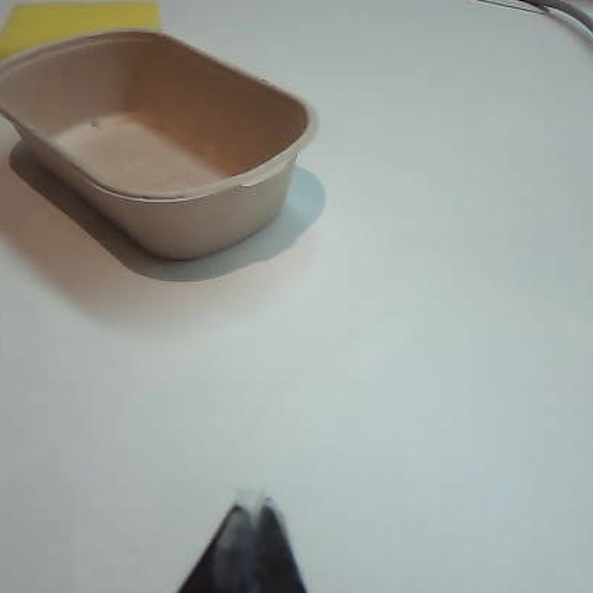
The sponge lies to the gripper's left.
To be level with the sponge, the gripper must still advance 406 mm.
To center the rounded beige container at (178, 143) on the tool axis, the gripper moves 75 mm left and 60 mm down.
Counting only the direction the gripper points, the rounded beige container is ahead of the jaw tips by 302 mm.
